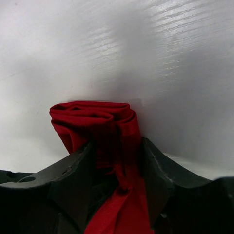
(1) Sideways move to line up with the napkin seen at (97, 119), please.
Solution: 14 millimeters left, approximately.
